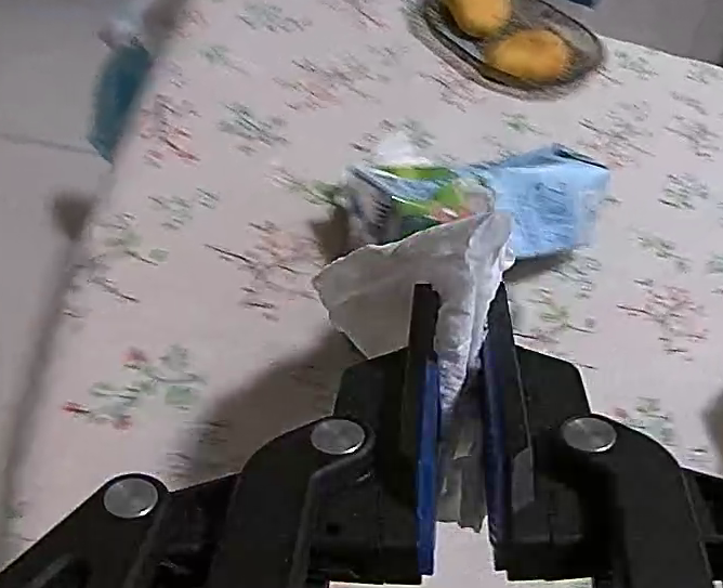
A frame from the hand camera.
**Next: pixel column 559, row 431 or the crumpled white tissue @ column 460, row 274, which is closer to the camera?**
Pixel column 559, row 431.

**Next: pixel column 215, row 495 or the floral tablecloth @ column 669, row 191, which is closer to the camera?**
Pixel column 215, row 495.

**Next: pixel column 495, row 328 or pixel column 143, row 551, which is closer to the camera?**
Pixel column 143, row 551.

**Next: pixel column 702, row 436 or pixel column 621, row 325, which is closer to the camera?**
Pixel column 702, row 436.

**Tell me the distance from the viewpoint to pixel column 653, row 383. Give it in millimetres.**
Approx. 284 millimeters.

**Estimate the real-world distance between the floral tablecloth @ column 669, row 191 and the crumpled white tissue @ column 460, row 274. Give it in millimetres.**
Approx. 338 millimeters.

